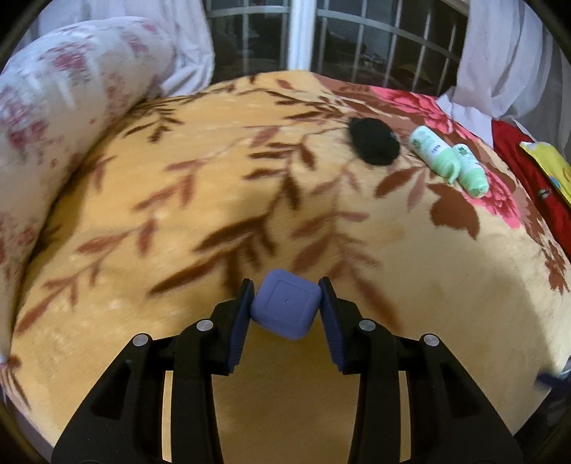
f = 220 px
Prompt: Between the floral blanket @ x=221, y=186 and the small purple square case @ x=286, y=302, which is nearer the lens?
A) the floral blanket
B) the small purple square case
Response: B)

Prompt: Give your best guess for how wide the small purple square case @ x=286, y=302 is.
A) 0.029 meters
B) 0.018 meters
Response: A)

